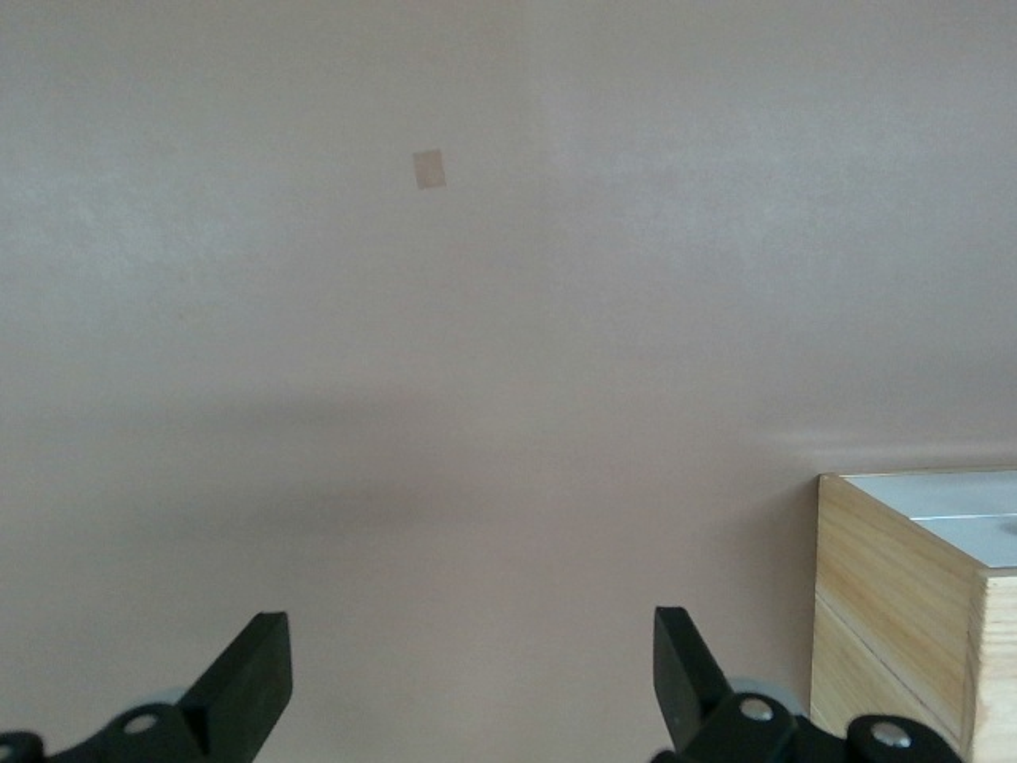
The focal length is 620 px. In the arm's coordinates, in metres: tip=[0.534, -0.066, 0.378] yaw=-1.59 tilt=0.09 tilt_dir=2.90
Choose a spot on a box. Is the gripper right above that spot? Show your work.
Box: at (914, 604)
Spot straight below the gripper: (510, 382)
Offset right in the picture ≈ 0.280 m
Offset up in the picture ≈ -0.136 m
Picture right, in the arm's axes = (cos(yaw), sin(yaw)) = (cos(-1.59), sin(-1.59)) = (-0.019, -1.000)
Picture up, in the arm's axes = (-sin(yaw), cos(yaw)) = (1.000, -0.019)
Move = offset right * picture right + offset up * picture up = 0.280 * (-0.019, -1.000) + (-0.136) * (1.000, -0.019) = (-0.141, -0.277) m
New position = tip + move = (0.534, -0.066) + (-0.141, -0.277) = (0.393, -0.343) m
Length of the move = sqrt((-0.141)^2 + (-0.277)^2) = 0.311 m
Lined up (within 0.02 m)? 0.311 >= 0.02, so no
